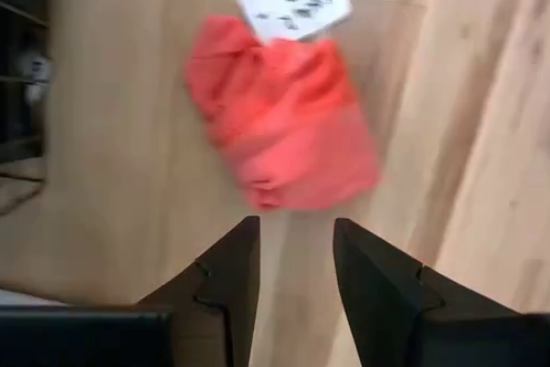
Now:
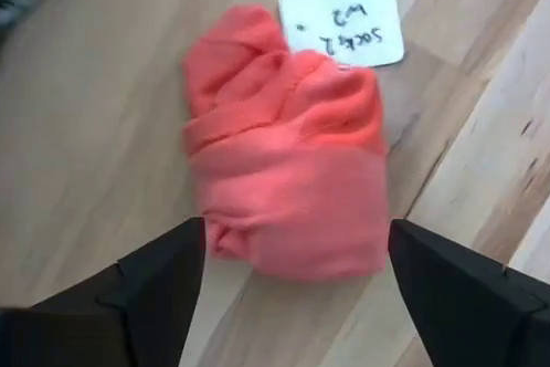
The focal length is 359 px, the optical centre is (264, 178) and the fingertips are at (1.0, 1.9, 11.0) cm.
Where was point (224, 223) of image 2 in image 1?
[260, 188]
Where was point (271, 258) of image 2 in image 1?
[299, 201]
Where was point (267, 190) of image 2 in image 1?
[282, 157]
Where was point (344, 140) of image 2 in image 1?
[324, 102]
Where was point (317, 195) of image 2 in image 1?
[318, 149]
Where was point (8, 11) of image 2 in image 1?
[38, 86]
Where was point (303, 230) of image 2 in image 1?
[316, 175]
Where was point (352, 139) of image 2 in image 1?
[330, 99]
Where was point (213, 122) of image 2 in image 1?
[225, 121]
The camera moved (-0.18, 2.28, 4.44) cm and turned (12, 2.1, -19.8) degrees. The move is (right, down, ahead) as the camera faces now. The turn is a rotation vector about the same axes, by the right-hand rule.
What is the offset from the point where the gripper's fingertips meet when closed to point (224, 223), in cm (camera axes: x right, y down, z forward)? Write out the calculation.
In image 1: (260, 188)
Lens distortion: small
With the camera's turn undone = (260, 188) rotated by (-12, -2.1, 19.8) degrees = (230, 259)
Disparity in y = 259 - 223 = 36 px
Pixels from centre = 259 - 178 = 81 px
Depth = (focal length · move down - pixels from centre · move ahead) / disparity = (359 · 2.28 - 81 · 4.44) / 36 = (818.52 - 359.64) / 36 = 458.88 / 36 = 12.7 cm
Right of the camera = (x - centre x) · depth / focal length = (224 - 264) · 12.7 / 359 = -1.4 cm
Down from the camera = (y - centre y) · depth / focal length = (223 - 178) · 12.7 / 359 = 1.6 cm
From the fingertips = (right, down, depth) - fingertips = (-1.4, 1.6, 12.7) - (1.0, 1.9, 11.0) = (-2.4, -0.3, 1.7) cm
Between the fingers? no
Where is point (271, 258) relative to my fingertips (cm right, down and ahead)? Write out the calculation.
In image 1: (299, 201)
Lens distortion: small
With the camera's turn undone = (299, 201) rotated by (-12, -2.1, 19.8) degrees = (264, 286)
Disparity in y = 286 - 258 = 28 px
Pixels from centre = 286 - 178 = 108 px
Depth = (focal length · move down - pixels from centre · move ahead) / disparity = (359 · 2.28 - 108 · 4.44) / 28 = (818.52 - 479.52) / 28 = 339 / 28 = 12.1 cm
Right of the camera = (x - centre x) · depth / focal length = (271 - 264) · 12.1 / 359 = 0.2 cm
Down from the camera = (y - centre y) · depth / focal length = (258 - 178) · 12.1 / 359 = 2.7 cm
From the fingertips = (right, down, depth) - fingertips = (0.2, 2.7, 12.1) - (1.0, 1.9, 11.0) = (-0.8, 0.8, 1.1) cm
Between the fingers? maybe
